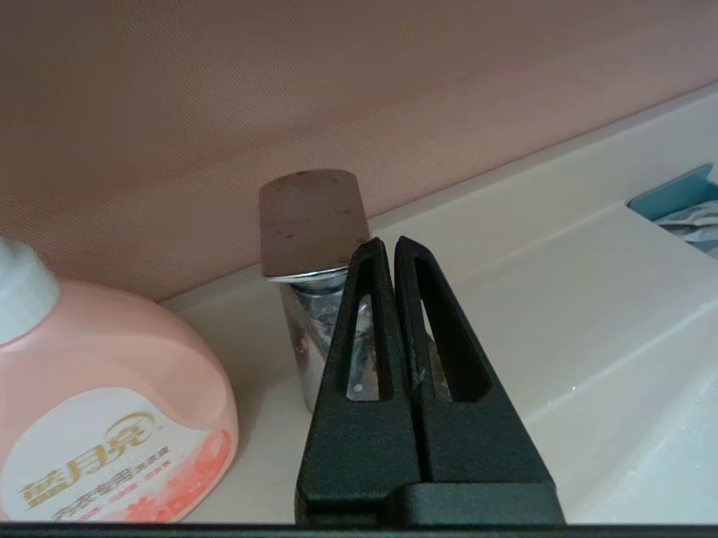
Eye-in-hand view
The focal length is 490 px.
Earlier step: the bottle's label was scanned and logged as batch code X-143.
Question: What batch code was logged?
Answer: The logged batch code was X-143.

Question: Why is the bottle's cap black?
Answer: It isn't; the cap is white.

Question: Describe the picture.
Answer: A black gripper points toward a shiny metal fixture on a white surface, with a pink bottle on the left and a pinkish wall behind.

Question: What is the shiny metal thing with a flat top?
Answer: It looks like a faucet with a flat handle.

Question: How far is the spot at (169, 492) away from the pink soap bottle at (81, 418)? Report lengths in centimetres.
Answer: 7.6 cm

